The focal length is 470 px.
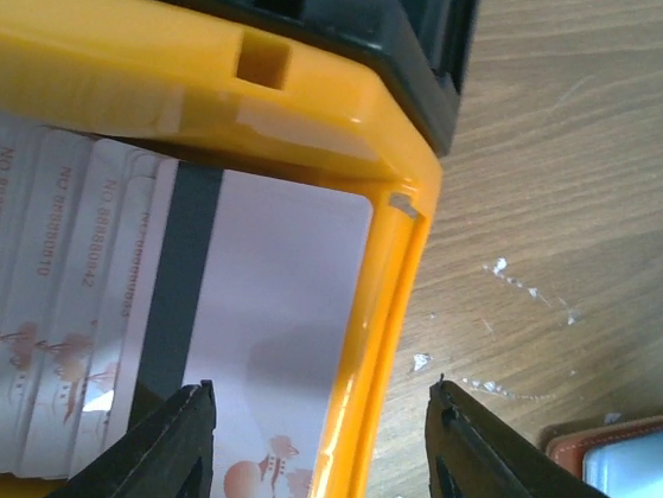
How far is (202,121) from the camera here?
8.3 cm

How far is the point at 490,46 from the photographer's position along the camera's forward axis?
6.34 inches

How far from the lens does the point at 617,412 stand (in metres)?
0.20

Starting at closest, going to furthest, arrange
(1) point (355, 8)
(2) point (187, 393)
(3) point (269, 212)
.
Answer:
1. (1) point (355, 8)
2. (2) point (187, 393)
3. (3) point (269, 212)

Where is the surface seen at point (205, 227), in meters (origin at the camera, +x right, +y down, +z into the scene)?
(-0.031, -0.005, 0.113)

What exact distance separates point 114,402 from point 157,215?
5.0 cm

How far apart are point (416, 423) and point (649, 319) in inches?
4.29

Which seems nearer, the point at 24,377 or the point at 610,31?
the point at 24,377

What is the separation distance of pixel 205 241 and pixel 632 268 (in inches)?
6.69

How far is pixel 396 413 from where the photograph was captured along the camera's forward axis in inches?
6.52

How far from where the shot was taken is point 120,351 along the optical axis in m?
0.12

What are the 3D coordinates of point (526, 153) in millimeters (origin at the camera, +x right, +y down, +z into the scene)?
(70, -35, 169)

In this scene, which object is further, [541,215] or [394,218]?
[541,215]

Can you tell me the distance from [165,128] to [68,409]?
7.6 centimetres

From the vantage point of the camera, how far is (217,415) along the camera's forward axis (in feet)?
0.36

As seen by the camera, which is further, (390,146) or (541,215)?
(541,215)

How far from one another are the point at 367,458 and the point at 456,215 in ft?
0.28

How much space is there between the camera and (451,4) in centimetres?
11.0

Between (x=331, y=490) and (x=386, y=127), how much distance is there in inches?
3.53

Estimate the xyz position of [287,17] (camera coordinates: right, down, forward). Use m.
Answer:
(-0.006, -0.032, 0.063)

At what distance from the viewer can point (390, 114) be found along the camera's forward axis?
0.08 metres

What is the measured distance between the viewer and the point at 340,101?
0.07 metres

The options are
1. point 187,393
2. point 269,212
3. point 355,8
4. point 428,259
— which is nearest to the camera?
point 355,8
